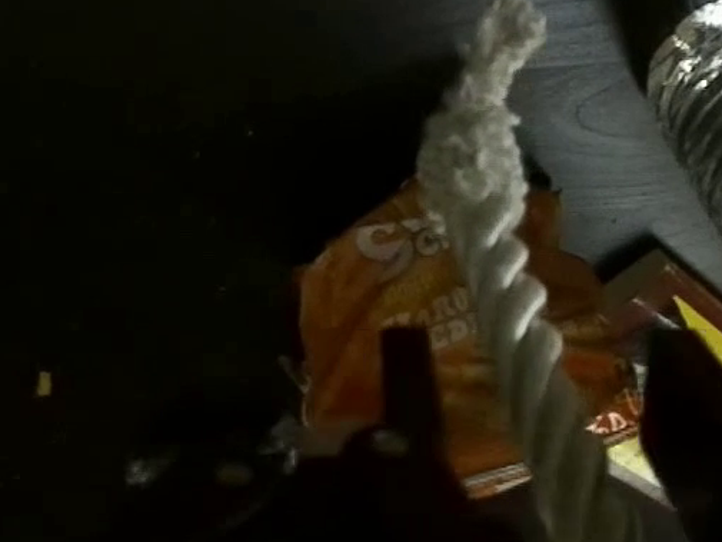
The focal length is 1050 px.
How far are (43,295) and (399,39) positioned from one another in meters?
0.183

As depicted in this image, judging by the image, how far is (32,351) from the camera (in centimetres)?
45.6

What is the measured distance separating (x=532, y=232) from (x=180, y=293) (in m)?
0.151

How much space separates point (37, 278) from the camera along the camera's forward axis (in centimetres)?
42.8

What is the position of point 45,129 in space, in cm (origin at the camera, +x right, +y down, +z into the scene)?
(-11.5, -5.2, 38.0)

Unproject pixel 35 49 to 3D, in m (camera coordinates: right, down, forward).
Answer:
(-0.112, -0.076, 0.359)

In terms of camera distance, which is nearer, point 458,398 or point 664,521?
point 458,398

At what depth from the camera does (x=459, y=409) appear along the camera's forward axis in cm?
35.8

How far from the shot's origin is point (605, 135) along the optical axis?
418 millimetres

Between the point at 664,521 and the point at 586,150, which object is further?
the point at 664,521

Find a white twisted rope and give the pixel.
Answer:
[482,179]

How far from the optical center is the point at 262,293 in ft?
1.476

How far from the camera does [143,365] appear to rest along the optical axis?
470 millimetres

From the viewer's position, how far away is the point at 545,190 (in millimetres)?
423

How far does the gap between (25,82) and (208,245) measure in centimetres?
9.9

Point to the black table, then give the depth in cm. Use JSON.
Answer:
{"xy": [40, 87], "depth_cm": 36.9}

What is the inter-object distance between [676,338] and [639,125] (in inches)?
10.66

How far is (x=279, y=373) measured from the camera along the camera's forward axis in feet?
1.593

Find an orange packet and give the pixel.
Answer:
(362,331)

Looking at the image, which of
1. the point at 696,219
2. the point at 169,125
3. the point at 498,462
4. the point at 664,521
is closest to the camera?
the point at 498,462
